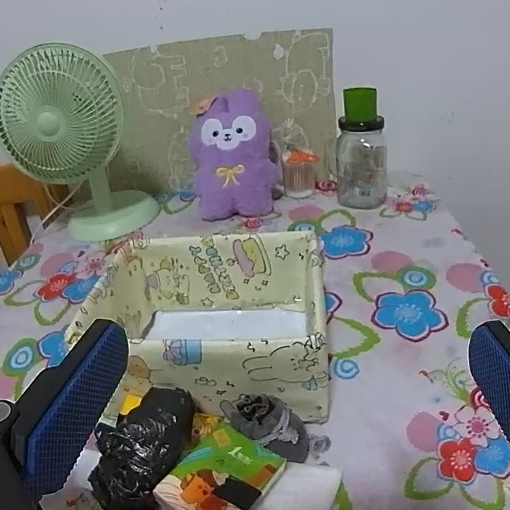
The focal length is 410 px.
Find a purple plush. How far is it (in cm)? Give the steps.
Location: (231, 155)
Opposite edges: (191, 159), (275, 150)
Apparent size = sqrt((275 - 191)**2 + (159 - 150)**2) = 84 px
Real size ~ 14.0 cm
Depth = focal length * real size / apparent size = 410 * 14.0 / 84 = 68.3 cm
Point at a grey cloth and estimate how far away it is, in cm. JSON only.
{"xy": [267, 421], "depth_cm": 24.9}
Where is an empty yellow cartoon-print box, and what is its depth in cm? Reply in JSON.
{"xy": [233, 361], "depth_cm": 26.1}
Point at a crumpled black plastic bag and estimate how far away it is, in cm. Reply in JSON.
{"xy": [144, 451], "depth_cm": 21.3}
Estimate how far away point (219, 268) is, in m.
0.40
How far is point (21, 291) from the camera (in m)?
0.48
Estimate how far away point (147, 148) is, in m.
0.75
